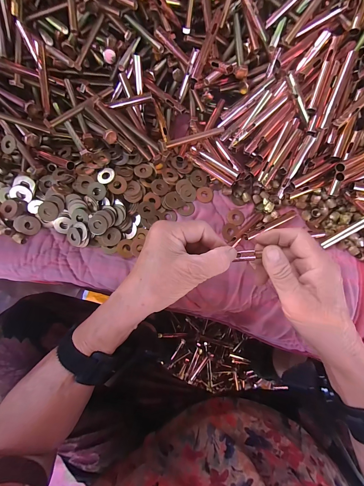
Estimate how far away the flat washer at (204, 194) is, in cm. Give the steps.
Opposite edges: (196, 194), (213, 194)
Real size ~ 2.5 cm
Size in pixels = 213 - 196 = 17 px
Focal length ~ 220 px
Distance from the camera = focal length * real size / size in pixels = 220 * 2.5 / 17 = 32.4 cm
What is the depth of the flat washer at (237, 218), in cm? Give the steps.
Opposite edges: (226, 217), (244, 217)
Real size ~ 2.6 cm
Size in pixels = 244 - 226 = 18 px
Distance from the camera = focal length * real size / size in pixels = 220 * 2.6 / 18 = 31.8 cm
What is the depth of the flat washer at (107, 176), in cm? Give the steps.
Opposite edges: (97, 176), (114, 176)
Real size ~ 2.4 cm
Size in pixels = 114 - 97 = 17 px
Distance from the camera = focal length * real size / size in pixels = 220 * 2.4 / 17 = 31.1 cm
